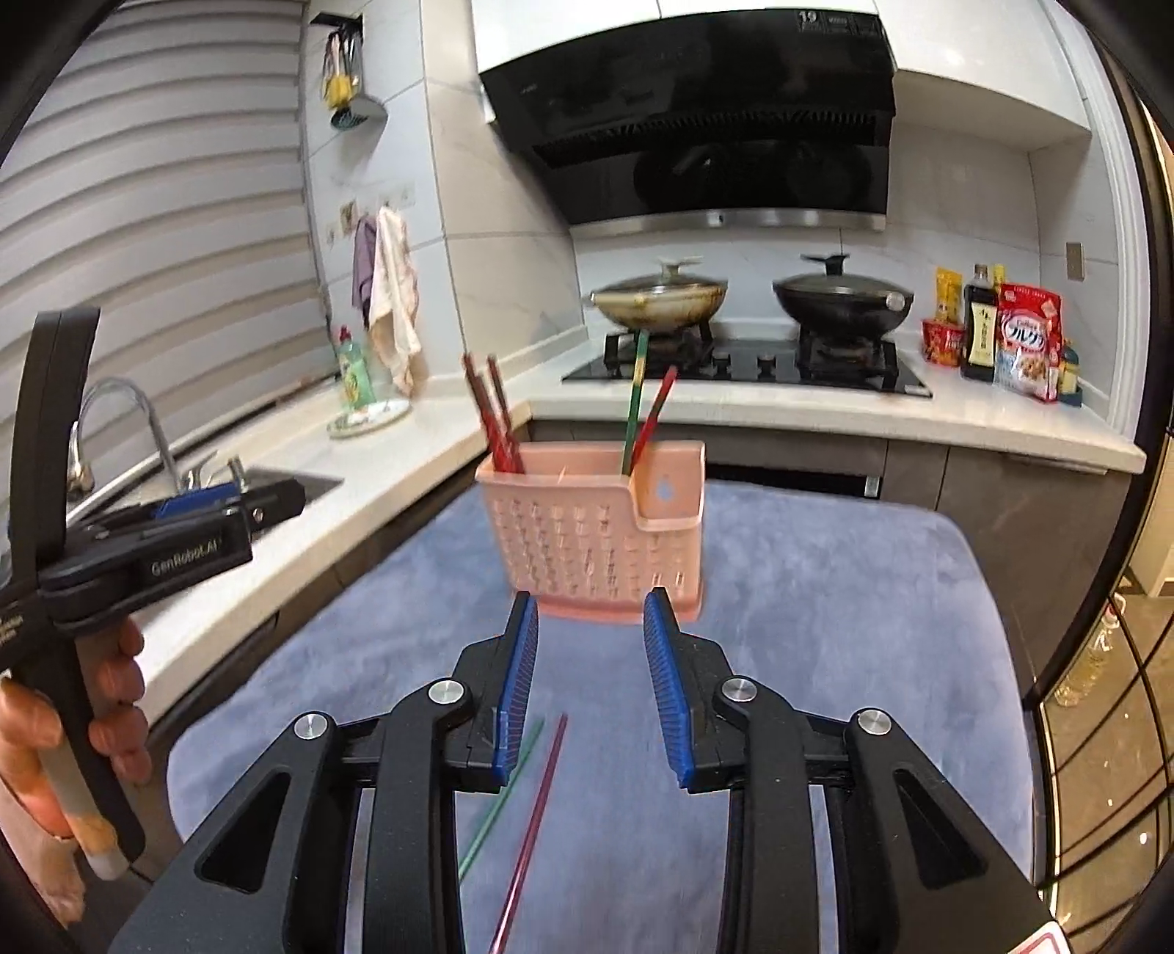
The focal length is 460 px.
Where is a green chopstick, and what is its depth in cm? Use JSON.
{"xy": [491, 813], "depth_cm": 24.5}
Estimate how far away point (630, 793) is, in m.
0.254
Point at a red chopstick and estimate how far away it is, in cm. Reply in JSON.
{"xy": [666, 385], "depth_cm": 35.5}
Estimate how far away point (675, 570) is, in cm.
36.9
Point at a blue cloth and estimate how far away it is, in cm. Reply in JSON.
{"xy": [845, 604], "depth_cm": 37.1}
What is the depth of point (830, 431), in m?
0.673
